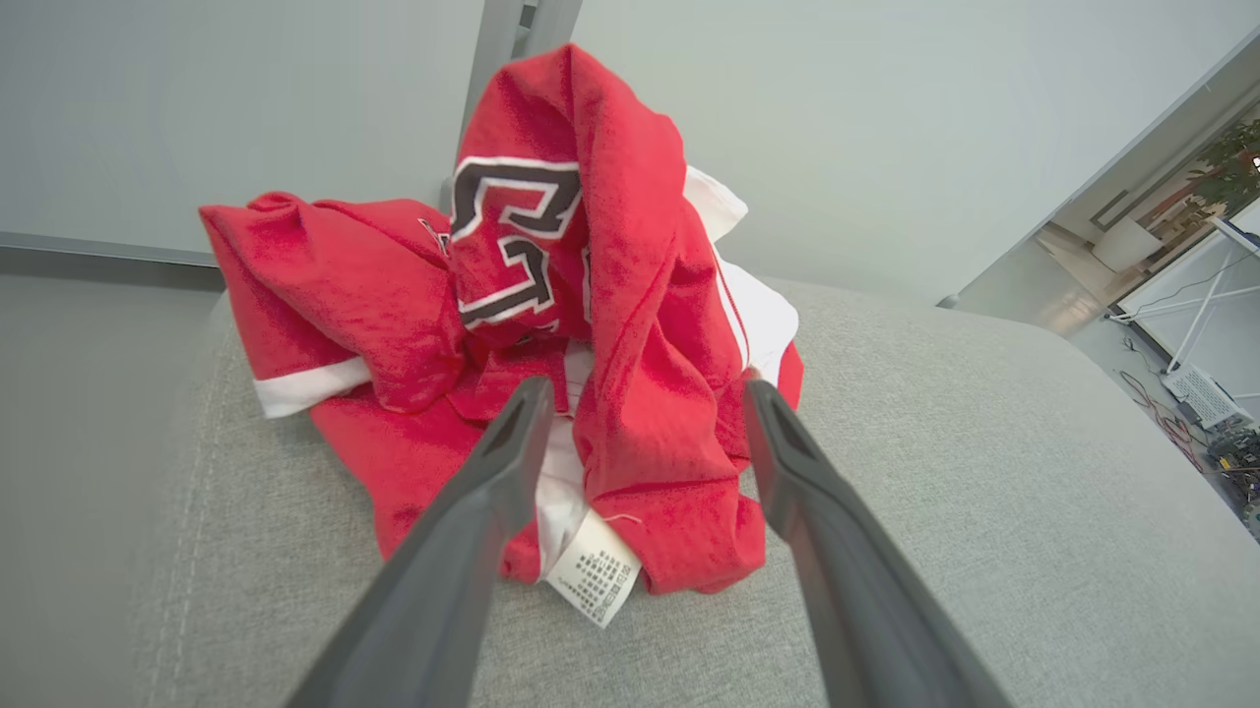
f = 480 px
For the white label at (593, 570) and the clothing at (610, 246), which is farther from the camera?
I'd go with the white label.
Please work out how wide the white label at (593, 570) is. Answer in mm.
25 millimeters
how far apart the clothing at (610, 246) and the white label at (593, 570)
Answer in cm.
About 10.4 centimeters, straight-line.
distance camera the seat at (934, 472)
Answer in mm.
Depth: 318 millimeters.
